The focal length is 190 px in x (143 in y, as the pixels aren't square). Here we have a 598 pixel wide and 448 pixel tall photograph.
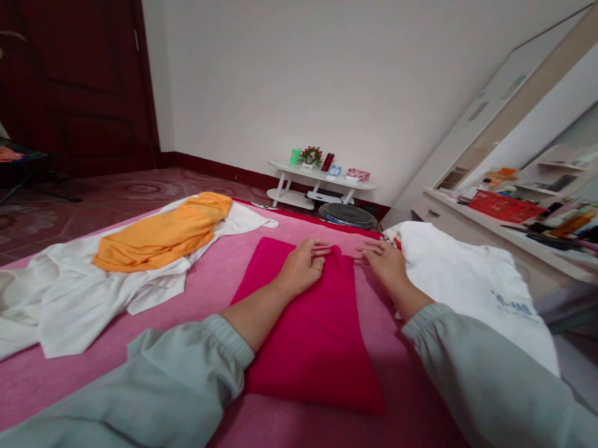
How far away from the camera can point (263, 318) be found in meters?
0.227

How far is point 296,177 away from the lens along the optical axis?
203.9 centimetres

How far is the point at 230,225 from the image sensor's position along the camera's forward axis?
476 mm

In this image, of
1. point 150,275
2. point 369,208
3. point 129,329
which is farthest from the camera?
point 369,208

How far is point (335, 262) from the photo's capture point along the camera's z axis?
37.6 cm

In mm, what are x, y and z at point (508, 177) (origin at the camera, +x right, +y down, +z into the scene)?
(1175, -347, 1041)

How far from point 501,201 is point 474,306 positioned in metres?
0.822

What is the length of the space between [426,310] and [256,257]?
28.0 centimetres

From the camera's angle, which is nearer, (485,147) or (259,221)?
(259,221)

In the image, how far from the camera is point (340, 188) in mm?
2154

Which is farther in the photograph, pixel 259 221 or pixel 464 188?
pixel 464 188

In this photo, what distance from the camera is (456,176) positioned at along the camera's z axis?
119.0cm

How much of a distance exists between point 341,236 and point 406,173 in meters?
1.607

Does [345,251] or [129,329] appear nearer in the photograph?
[129,329]

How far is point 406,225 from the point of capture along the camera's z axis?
49.7 cm

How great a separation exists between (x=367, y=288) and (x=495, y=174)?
53.61 inches

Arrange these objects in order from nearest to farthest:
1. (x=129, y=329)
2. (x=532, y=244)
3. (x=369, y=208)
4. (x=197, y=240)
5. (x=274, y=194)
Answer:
(x=129, y=329) < (x=197, y=240) < (x=532, y=244) < (x=274, y=194) < (x=369, y=208)

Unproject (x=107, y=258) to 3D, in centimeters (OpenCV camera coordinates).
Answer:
(-28.7, 6.8, 29.3)

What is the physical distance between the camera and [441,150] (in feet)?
4.868

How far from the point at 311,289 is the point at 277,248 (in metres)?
0.118

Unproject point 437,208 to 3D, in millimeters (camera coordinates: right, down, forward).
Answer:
(729, -110, 990)

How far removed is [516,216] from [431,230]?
0.608m

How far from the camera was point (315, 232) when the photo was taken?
21.08 inches
